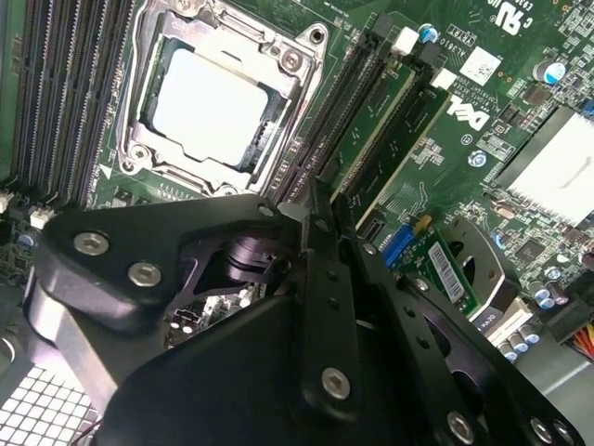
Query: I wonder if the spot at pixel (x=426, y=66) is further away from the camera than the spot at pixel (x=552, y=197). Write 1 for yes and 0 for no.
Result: 0
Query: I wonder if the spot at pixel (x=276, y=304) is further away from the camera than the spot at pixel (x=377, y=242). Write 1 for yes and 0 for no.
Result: 0
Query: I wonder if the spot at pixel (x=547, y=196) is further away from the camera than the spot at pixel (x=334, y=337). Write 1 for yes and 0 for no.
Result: 1
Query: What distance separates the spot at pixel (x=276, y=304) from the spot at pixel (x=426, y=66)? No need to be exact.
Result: 4 in
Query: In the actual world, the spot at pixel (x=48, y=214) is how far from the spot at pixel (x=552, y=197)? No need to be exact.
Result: 10 in
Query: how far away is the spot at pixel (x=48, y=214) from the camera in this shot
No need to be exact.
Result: 7 in
